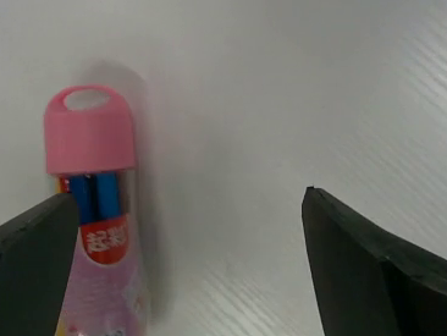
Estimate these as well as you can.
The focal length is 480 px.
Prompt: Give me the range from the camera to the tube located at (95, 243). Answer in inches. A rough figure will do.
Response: 8 in.

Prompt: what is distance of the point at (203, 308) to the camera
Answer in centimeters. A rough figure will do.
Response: 25 cm.

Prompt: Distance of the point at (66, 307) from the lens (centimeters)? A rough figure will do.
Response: 22 cm.

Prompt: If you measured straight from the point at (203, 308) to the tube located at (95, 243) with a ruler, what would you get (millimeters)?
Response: 68 mm.

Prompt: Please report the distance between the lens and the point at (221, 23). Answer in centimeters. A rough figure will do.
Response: 23 cm.

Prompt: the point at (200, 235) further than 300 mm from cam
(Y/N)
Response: N.

